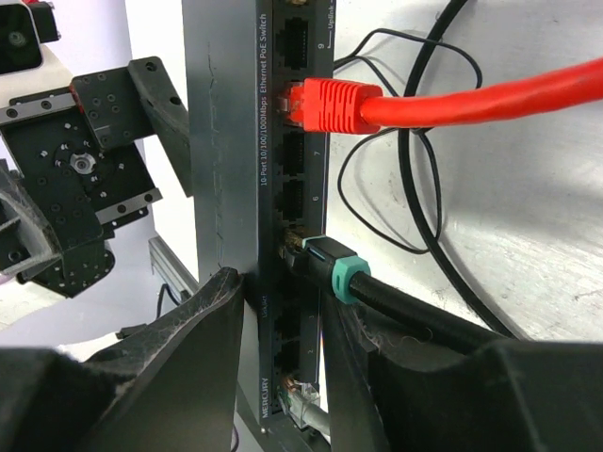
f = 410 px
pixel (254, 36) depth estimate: 107 millimetres.
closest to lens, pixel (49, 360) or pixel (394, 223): Pixel (49, 360).
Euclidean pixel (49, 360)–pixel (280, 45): 100 millimetres.
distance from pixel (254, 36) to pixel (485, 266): 187 millimetres.
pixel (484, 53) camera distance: 205 millimetres.
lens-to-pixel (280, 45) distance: 111 millimetres.
